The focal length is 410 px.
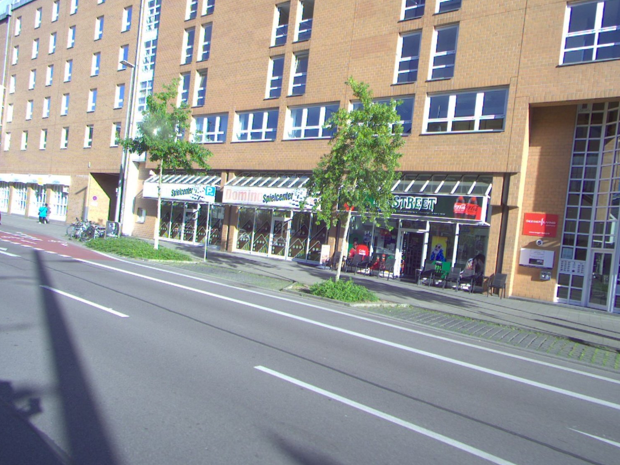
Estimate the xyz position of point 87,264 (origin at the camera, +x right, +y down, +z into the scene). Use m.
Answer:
(-7.16, 1.02, 13.67)

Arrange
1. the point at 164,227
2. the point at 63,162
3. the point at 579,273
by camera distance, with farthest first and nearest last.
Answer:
1. the point at 63,162
2. the point at 164,227
3. the point at 579,273

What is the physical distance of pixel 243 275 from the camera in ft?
52.2

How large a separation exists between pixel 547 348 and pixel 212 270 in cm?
1199

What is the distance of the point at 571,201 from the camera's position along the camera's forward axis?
16696 millimetres

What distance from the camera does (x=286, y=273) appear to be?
1750cm

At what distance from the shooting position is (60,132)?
36806 mm

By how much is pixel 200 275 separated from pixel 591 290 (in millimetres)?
14433

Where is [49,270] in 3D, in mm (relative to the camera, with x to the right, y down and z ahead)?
(-6888, 982, 11328)

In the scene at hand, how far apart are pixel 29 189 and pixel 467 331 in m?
42.4

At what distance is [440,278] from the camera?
685 inches

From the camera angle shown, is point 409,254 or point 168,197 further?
point 168,197

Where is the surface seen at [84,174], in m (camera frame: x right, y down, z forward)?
(-17.90, -4.45, 34.06)

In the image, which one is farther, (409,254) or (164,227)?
(164,227)

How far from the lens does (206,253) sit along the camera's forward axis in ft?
76.0

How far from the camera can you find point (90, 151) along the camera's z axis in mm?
33675

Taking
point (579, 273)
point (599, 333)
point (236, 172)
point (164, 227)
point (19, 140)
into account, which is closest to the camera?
point (599, 333)

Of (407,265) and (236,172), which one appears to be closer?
(407,265)

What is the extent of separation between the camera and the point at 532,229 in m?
15.8

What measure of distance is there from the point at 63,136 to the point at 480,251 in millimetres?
35137

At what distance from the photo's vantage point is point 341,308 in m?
11.2

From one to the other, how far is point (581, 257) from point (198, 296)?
1756 centimetres

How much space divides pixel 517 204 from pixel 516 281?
9.97 feet
